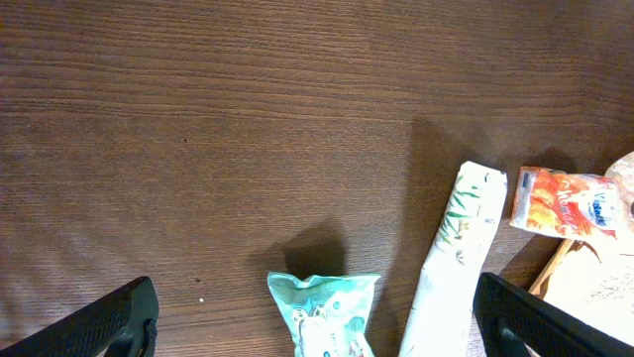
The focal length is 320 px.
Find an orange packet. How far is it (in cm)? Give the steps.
Location: (567, 206)
Opposite edges: (564, 237), (572, 175)
Apparent size = √((572 − 564)² + (237 − 175)²) = 63 px
True size ≈ 5.1 cm
Depth = focal length × true size ÷ apparent size = 320 × 5.1 ÷ 63 = 25.9 cm
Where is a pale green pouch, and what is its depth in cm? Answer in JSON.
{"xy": [324, 302], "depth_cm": 22.8}
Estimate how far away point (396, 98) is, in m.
0.25
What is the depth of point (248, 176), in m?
0.24
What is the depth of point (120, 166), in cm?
22.5
